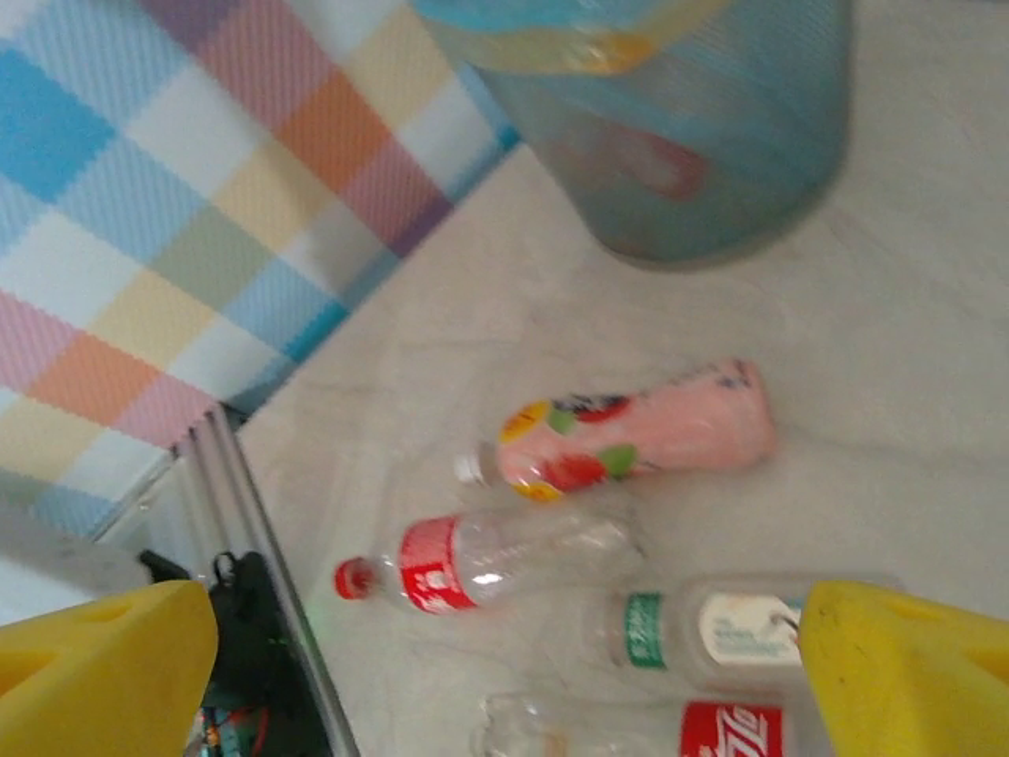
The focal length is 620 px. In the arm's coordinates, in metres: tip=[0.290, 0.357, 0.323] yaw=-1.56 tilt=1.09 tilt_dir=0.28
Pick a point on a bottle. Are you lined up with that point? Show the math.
Bottle: pixel (705, 418)
Going straight down, the gripper lands at: (755, 717)
Error right in the picture ~ 0.006 m (as if seen from straight overhead; perspective puts the point's pixel left of the landing spot)
Error up in the picture ~ 0.152 m
Picture right, in the arm's axes = (cos(yaw), sin(yaw)) = (cos(-1.56), sin(-1.56)) = (0.011, -1.000)
Picture up, in the arm's axes = (-sin(yaw), cos(yaw)) = (1.000, 0.011)
Move = error right * picture right + error up * picture up = 0.006 * (0.011, -1.000) + 0.152 * (1.000, 0.011) = (0.152, -0.004) m
Target = tip + move = (0.290, 0.357) + (0.152, -0.004) = (0.442, 0.353) m
Length of the move = sqrt(0.152**2 + (-0.004)**2) = 0.152 m
Lined up (within 0.02 m)? 0.152 >= 0.02, so no
